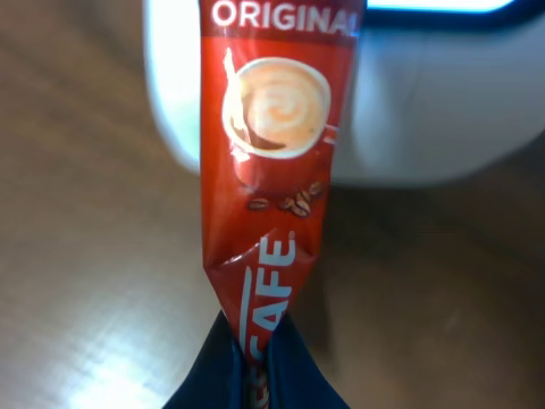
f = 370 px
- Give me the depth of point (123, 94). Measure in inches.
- 5.1 in or so.
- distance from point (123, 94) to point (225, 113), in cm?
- I'd say 8.8 cm.
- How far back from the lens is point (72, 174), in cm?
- About 13.0 cm from the camera.
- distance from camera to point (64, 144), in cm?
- Roughly 13.0 cm from the viewpoint.
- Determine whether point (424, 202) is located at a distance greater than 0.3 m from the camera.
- no
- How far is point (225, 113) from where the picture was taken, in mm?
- Close to 59 mm.
